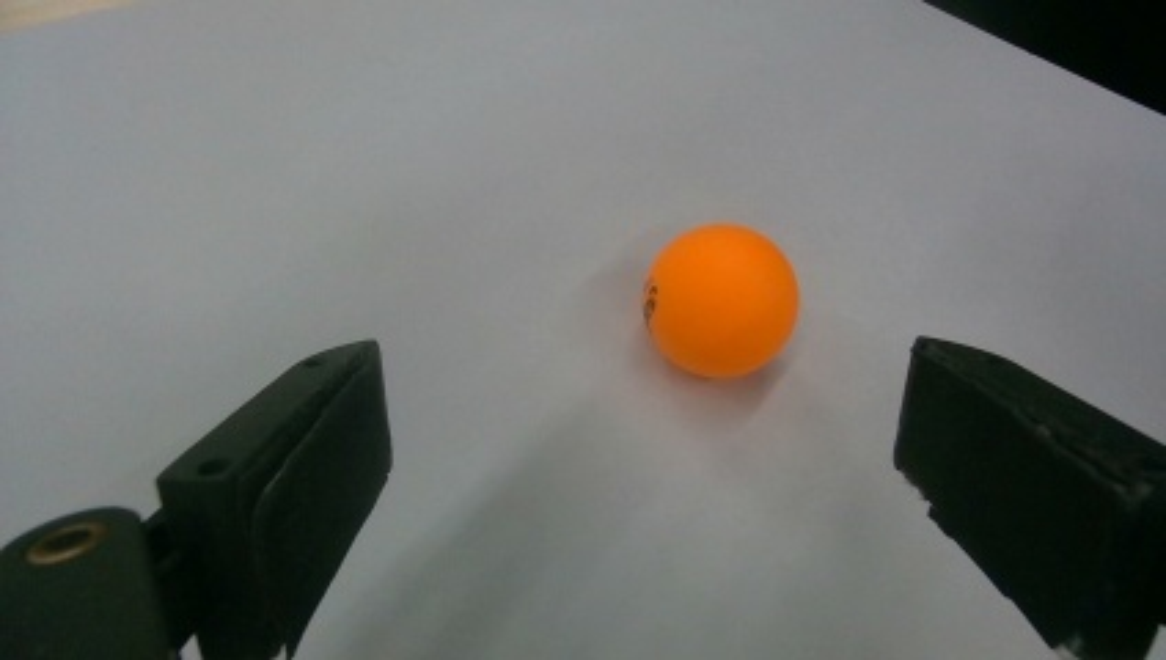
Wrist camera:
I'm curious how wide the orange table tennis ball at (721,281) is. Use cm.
4cm
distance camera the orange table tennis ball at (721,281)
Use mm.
141mm
